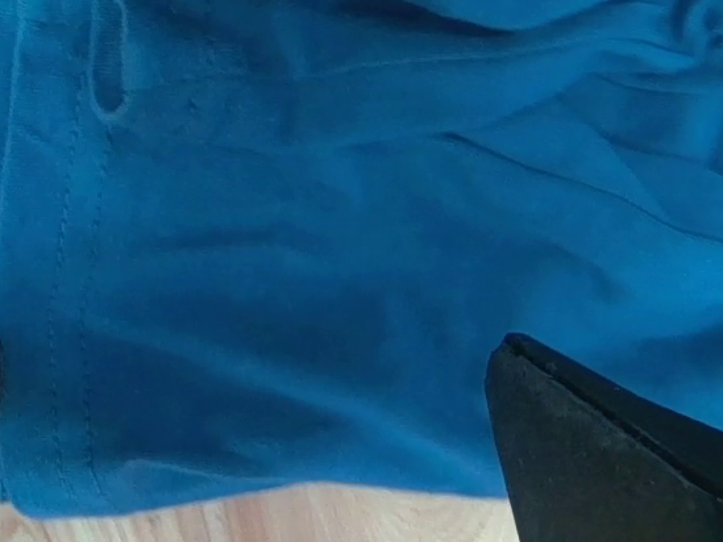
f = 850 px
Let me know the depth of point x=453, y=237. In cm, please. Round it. 17 centimeters
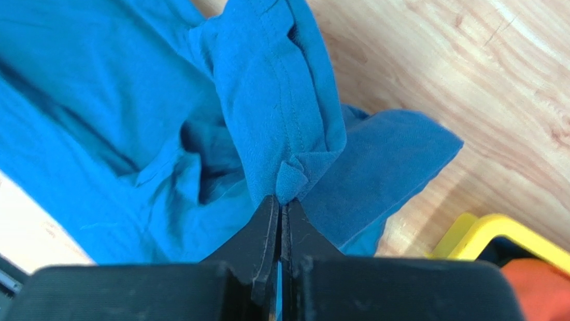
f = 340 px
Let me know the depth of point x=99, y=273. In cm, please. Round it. 3 centimeters
